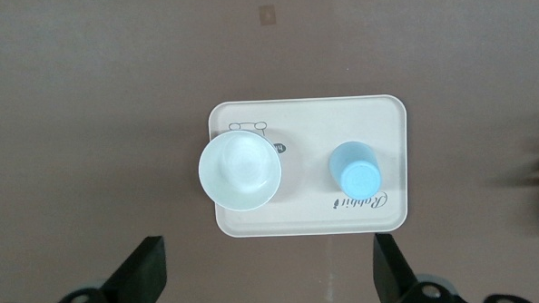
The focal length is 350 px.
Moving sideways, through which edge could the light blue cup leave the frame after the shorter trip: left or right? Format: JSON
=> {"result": "right"}
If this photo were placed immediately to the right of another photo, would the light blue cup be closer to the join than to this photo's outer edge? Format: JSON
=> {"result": "no"}
